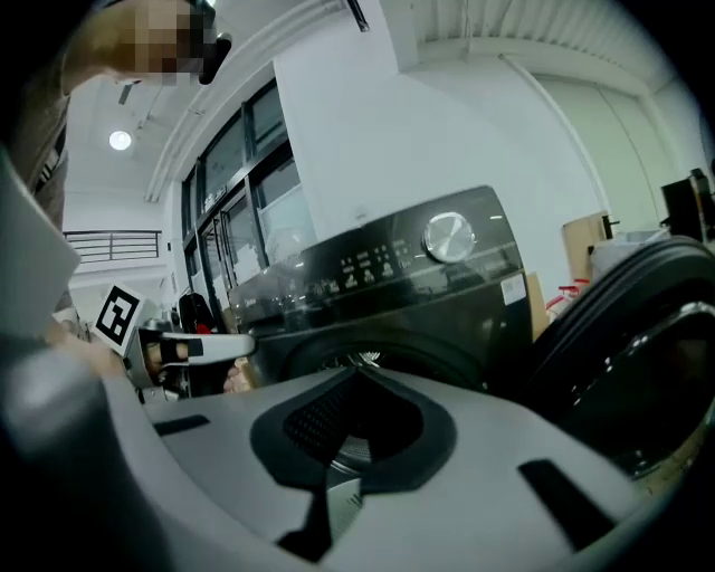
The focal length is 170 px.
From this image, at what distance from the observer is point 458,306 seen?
0.201m

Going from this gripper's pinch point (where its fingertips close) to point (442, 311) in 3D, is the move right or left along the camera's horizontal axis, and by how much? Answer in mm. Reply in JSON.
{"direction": "right", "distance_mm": 120}

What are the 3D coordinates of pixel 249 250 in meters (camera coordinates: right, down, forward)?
(-1.371, -0.412, 1.912)

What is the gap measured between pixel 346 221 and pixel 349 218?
28 mm

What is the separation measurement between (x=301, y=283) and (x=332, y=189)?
3.646 ft

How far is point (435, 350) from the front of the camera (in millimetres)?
220

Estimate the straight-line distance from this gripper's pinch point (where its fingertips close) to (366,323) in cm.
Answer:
13.3

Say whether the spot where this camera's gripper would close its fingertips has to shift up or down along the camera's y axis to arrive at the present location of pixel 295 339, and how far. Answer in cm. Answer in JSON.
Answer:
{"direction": "down", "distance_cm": 4.8}

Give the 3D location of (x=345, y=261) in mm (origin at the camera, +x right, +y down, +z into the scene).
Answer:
(-17, -31, 241)

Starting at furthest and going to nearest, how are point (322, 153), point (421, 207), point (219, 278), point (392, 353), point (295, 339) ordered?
point (219, 278) → point (322, 153) → point (295, 339) → point (392, 353) → point (421, 207)

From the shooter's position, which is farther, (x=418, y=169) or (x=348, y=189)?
(x=348, y=189)

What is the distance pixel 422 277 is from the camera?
21.1cm

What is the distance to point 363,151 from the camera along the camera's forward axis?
1018 millimetres

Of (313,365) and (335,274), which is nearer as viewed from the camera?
(335,274)

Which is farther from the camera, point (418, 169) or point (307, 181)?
point (307, 181)

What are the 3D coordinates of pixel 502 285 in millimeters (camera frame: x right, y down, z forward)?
(194, 3, 185)

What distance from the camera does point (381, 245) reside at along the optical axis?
22.4 cm

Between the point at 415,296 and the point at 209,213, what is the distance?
3.262 m

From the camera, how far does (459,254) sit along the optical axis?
0.193 meters

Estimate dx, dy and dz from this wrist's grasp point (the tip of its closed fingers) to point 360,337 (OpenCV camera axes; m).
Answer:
(0.011, 0.029, 0.138)

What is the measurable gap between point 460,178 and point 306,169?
1.137 meters

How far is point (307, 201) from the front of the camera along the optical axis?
1215mm

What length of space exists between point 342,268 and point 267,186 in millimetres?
2294

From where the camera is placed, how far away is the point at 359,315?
240 mm

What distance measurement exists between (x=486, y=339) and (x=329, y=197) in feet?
4.117

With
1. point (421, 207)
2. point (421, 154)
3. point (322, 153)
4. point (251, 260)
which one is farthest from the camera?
point (251, 260)

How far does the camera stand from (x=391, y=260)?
0.726 feet
